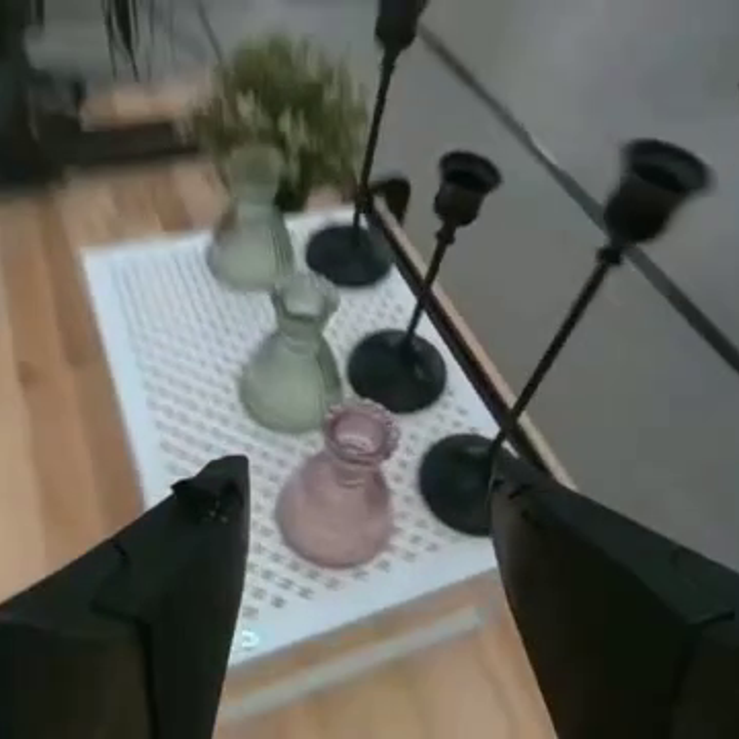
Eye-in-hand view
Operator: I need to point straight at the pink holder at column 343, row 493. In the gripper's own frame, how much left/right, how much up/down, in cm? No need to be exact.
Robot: right: 1 cm and down: 13 cm
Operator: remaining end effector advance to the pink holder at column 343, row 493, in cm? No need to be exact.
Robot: approx. 22 cm
